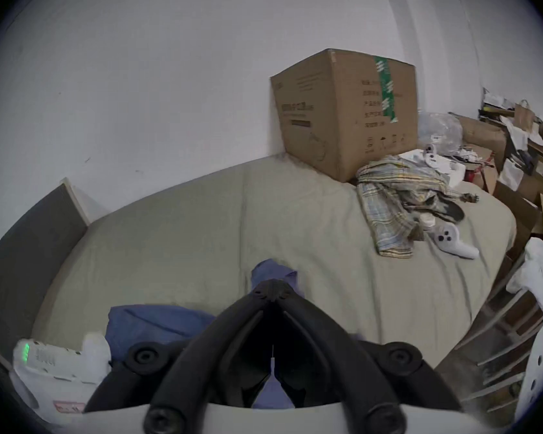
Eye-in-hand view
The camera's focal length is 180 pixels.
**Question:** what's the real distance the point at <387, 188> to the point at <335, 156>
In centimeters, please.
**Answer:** 24.2 centimetres.

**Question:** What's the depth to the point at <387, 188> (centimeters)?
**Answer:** 47.6 centimetres.

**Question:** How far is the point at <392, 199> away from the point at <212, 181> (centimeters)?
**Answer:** 81.8 centimetres.

